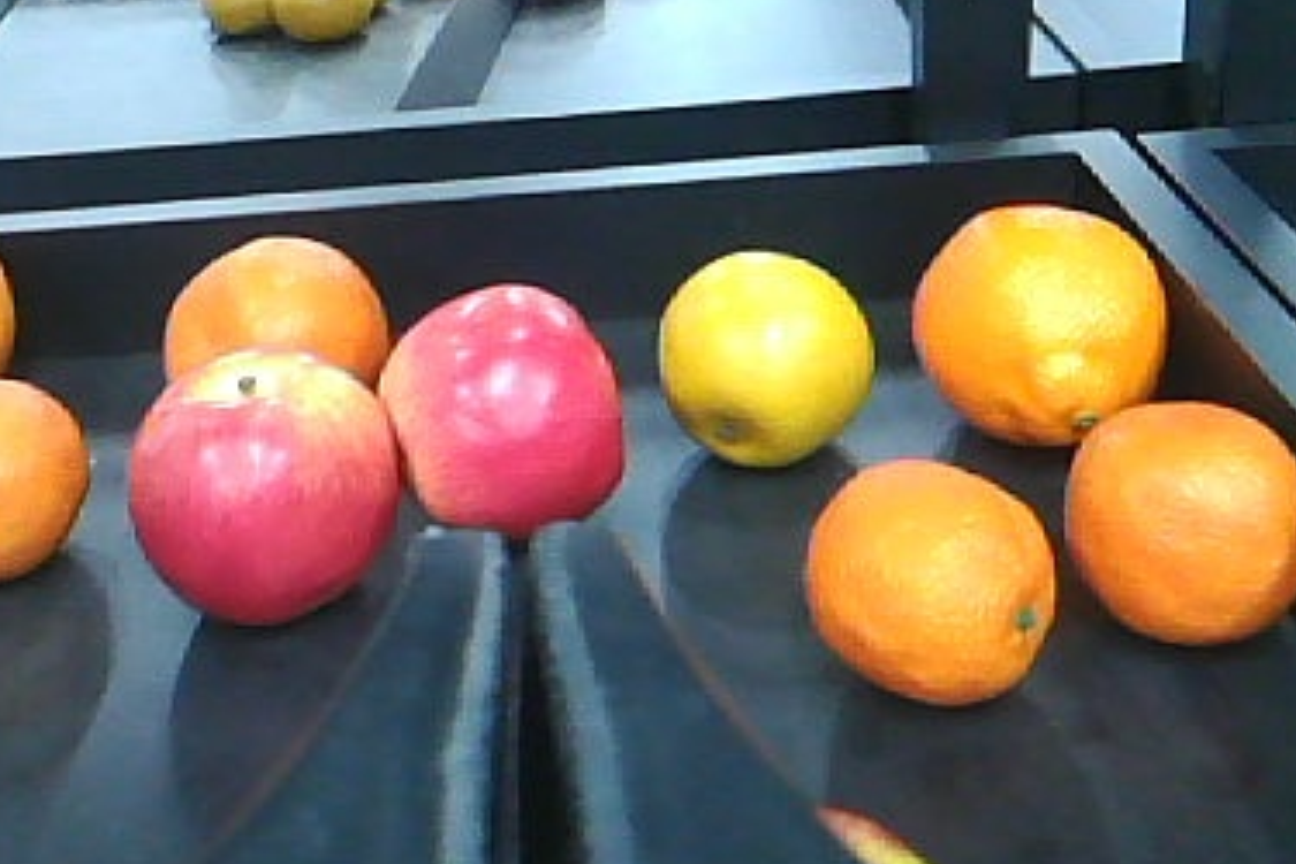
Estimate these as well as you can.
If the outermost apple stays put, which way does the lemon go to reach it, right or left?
left

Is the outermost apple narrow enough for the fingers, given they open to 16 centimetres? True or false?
True

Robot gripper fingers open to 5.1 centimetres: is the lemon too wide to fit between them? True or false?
True

